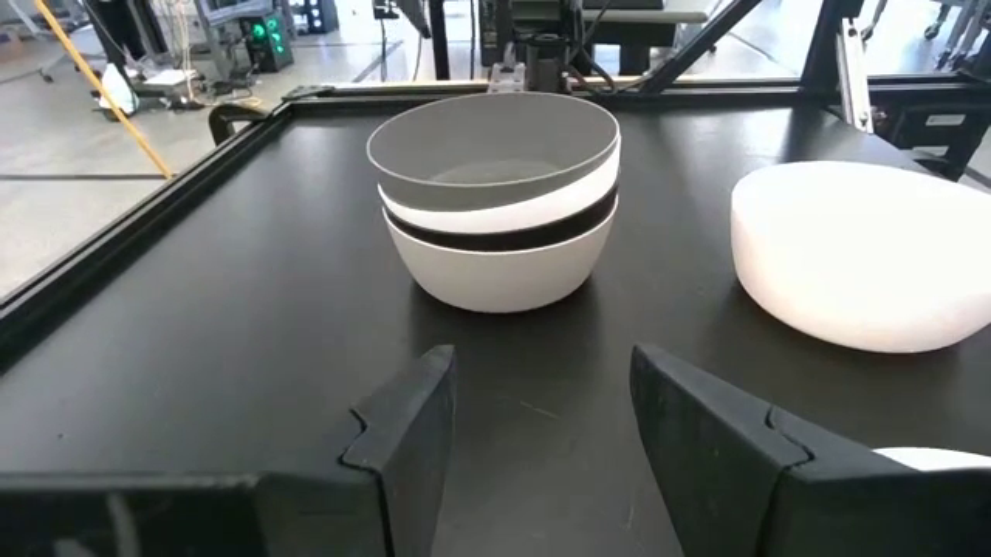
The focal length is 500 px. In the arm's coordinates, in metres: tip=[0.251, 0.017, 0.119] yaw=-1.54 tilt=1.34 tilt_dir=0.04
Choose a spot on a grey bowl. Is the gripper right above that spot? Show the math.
Grey bowl: at (494, 143)
Where the gripper would land: below the image
Error right in the image ≈ -0.015 m
Error up in the image ≈ 0.311 m
Image right, in the arm's axes = (cos(yaw), sin(yaw)) = (cos(-1.54), sin(-1.54)) = (0.031, -1.000)
Image up, in the arm's axes = (-sin(yaw), cos(yaw)) = (1.000, 0.031)
Move = error right * image right + error up * image up = -0.015 * (0.031, -1.000) + 0.311 * (1.000, 0.031) = (0.311, 0.025) m
Goal = tip + move = (0.251, 0.017) + (0.311, 0.025) = (0.562, 0.042) m
Distance to move = sqrt(0.311^2 + 0.025^2) = 0.312 m
Lined up (within 0.02 m)? 0.312 >= 0.02, so no
